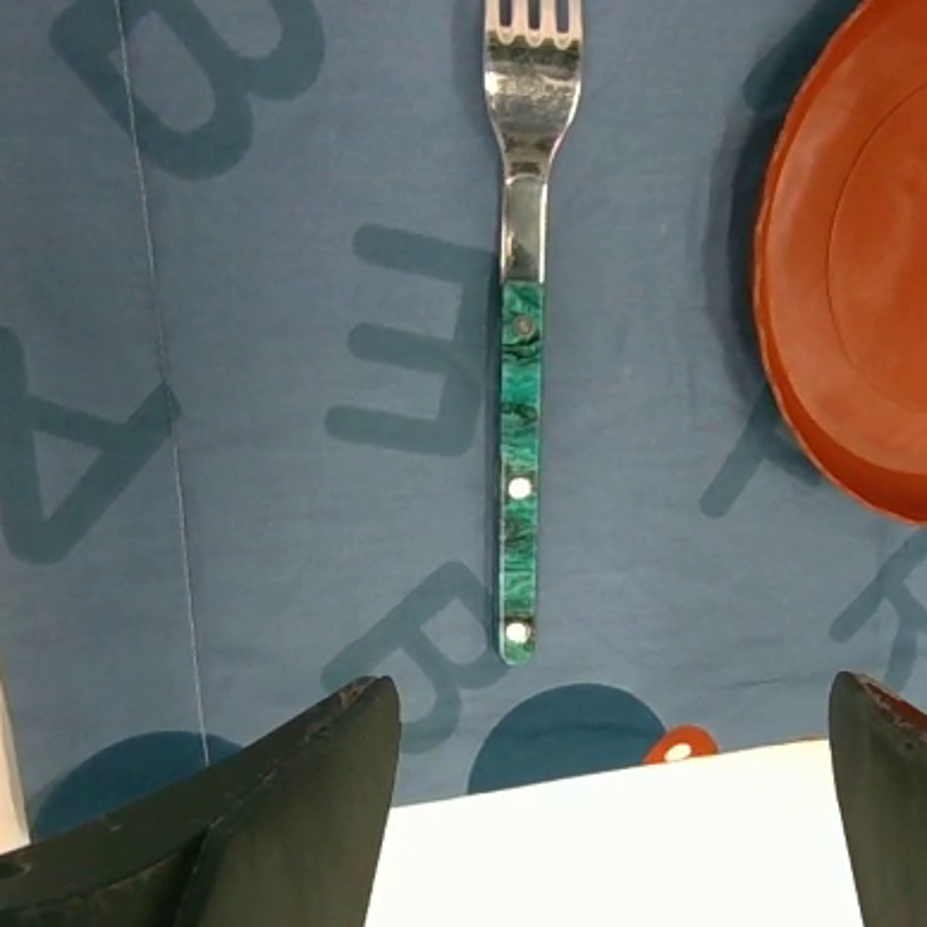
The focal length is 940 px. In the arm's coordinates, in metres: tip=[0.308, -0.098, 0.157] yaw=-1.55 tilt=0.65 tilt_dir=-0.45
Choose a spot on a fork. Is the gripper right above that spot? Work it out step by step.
Fork: at (531, 53)
Where the gripper would land: (461, 507)
Gap right in the picture ≈ 0.021 m
Gap up in the picture ≈ 0.120 m
Picture right, in the arm's axes = (cos(yaw), sin(yaw)) = (cos(-1.55), sin(-1.55)) = (0.021, -1.000)
Picture up, in the arm's axes = (-sin(yaw), cos(yaw)) = (1.000, 0.021)
Move = gap right × picture right + gap up × picture up = 0.021 × (0.021, -1.000) + 0.120 × (1.000, 0.021) = (0.120, -0.018) m
Target = tip + move = (0.308, -0.098) + (0.120, -0.018) = (0.428, -0.116) m
Length of the move = √(0.120² + (-0.018)²) = 0.121 m
Lined up (within 0.02 m)? 0.121 ≥ 0.02, so no
